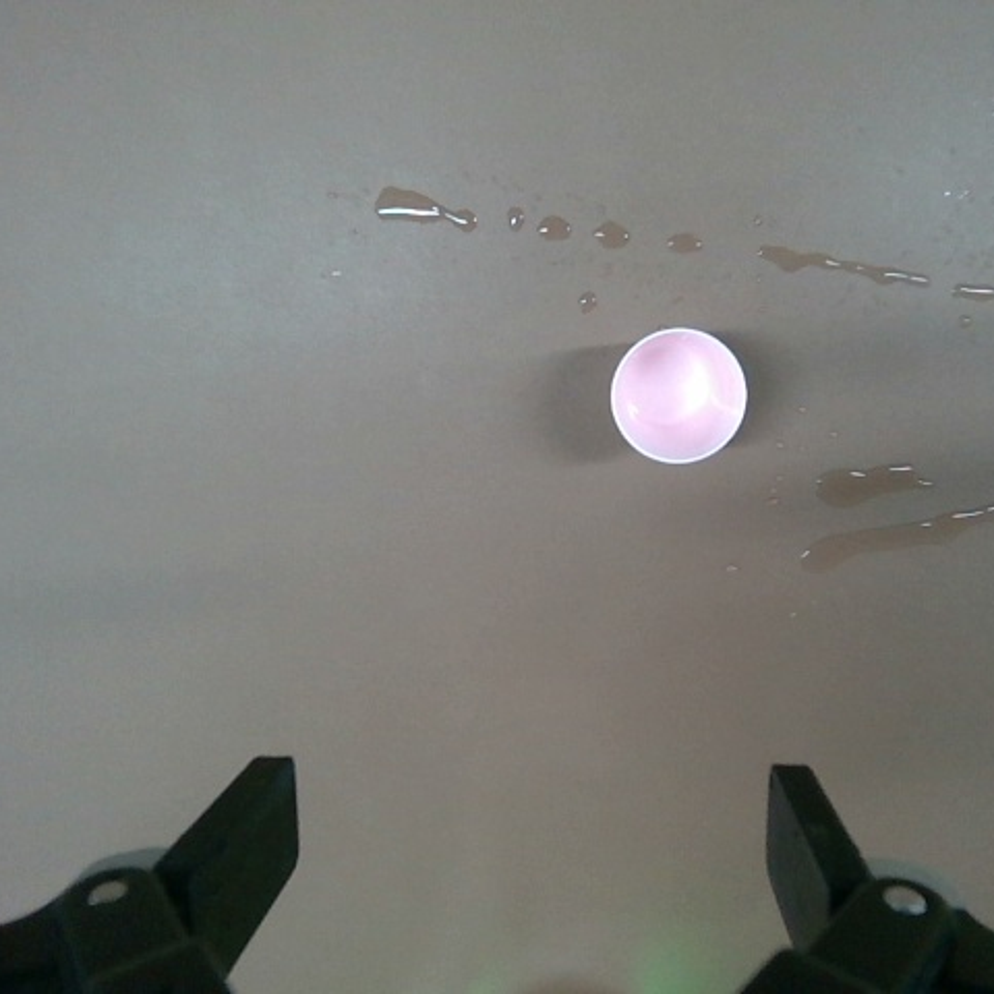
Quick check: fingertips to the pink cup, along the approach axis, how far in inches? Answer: about 14.2 inches
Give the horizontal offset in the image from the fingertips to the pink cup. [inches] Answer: right by 2.7 inches
